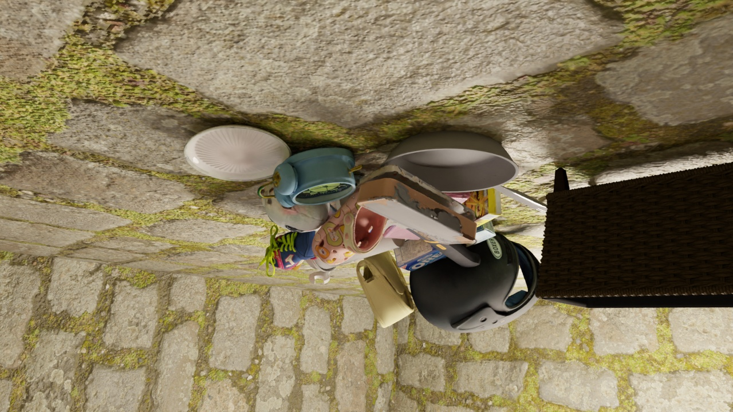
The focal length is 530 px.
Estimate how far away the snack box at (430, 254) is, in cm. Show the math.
Opposite edges: (395, 258), (495, 234)
True span ≈ 22.4 cm
Span in pixels = √((495 − 395)² + (258 − 234)²) = 103 px
Depth = focal length × true span / span in pixels = 530 × 22.4 / 103 = 115.3 cm
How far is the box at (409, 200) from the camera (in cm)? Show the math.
Opposite edges: (360, 181), (475, 237)
True span ≈ 19.8 cm
Span in pixels = √((475 − 360)² + (237 − 181)²) = 128 px
Depth = focal length × true span / span in pixels = 530 × 19.8 / 128 = 82.0 cm
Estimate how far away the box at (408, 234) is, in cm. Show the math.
Opposite edges: (385, 237), (468, 193)
True span ≈ 18.2 cm
Span in pixels = √((468 − 385)² + (237 − 193)²) = 94 px
Depth = focal length × true span / span in pixels = 530 × 18.2 / 94 = 102.6 cm
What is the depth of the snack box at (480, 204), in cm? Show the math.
Opposite edges: (463, 204), (501, 204)
True span ≈ 6.9 cm
Span in pixels = 501 − 463 = 38 px
Depth = focal length × true span / span in pixels = 530 × 6.9 / 38 = 96.2 cm
